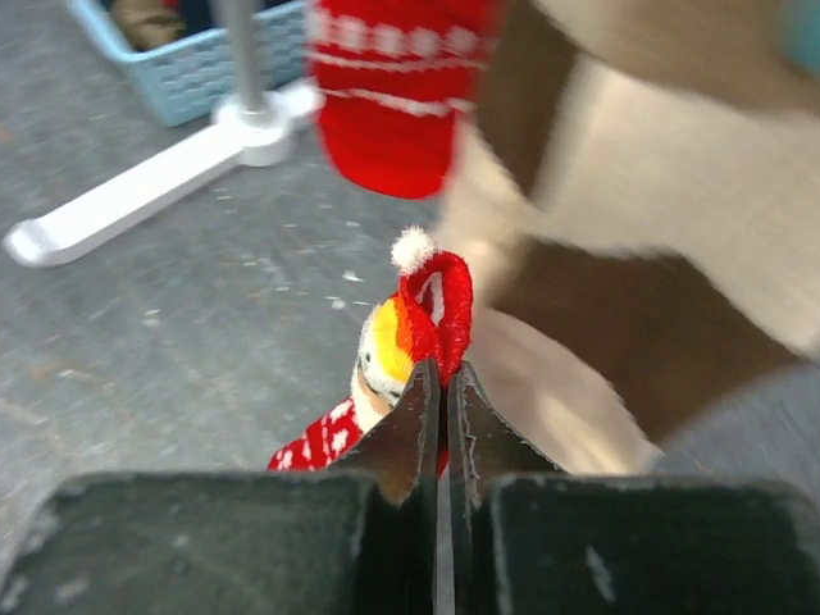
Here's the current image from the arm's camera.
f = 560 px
Euclidean distance, fingertips → the clipped red sock seen at x=400, y=50?
(A) 10.4 inches (B) 5.8 inches

(B)

How far are the gripper fingertips from the blue basket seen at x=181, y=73?
(A) 14.3 inches (B) 27.8 inches

(A)

